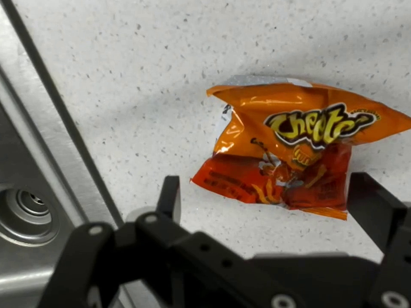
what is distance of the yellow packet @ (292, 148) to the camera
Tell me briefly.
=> 19.8 cm or so.
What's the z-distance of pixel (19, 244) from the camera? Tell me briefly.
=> About 48.8 cm.
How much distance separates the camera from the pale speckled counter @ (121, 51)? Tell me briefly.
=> 21.1 cm, roughly.
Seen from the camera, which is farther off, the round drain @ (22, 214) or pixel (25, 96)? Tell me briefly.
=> Probably the round drain @ (22, 214).
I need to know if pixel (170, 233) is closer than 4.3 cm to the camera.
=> no
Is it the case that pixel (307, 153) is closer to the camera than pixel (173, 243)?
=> no
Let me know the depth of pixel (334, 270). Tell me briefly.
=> It's roughly 8.9 cm from the lens.
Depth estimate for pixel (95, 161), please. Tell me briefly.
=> The depth is 25.3 cm.
